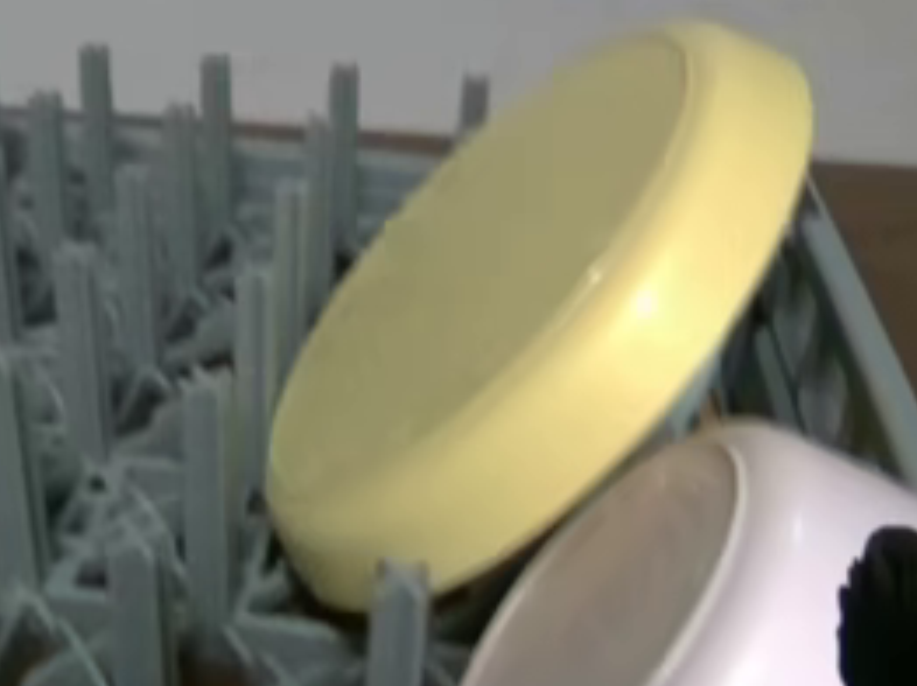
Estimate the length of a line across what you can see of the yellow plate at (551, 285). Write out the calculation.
Physical size: about 16.1 cm
Edges: (291, 553), (786, 58)
Size in pixels = sqrt((786 - 291)^2 + (553 - 58)^2) = 700 px
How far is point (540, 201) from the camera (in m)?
0.28
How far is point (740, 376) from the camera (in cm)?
37.6
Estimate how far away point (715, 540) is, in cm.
18.5
